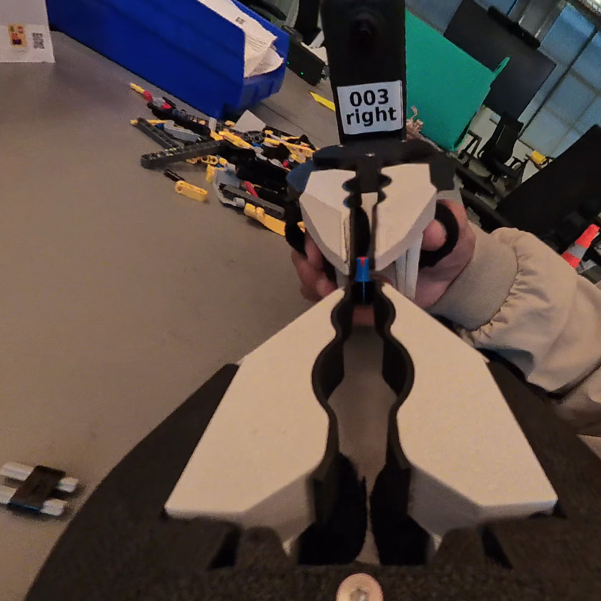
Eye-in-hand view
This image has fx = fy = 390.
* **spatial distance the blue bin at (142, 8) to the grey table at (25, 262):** 36.9 centimeters
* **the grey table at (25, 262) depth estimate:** 23.2 centimeters
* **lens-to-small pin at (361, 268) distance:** 14.0 centimeters
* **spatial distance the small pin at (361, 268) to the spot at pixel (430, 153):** 12.1 centimeters
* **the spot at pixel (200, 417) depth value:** 8.4 centimeters
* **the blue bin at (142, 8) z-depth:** 46.7 centimeters
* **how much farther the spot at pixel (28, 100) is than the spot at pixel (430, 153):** 14.1 centimeters
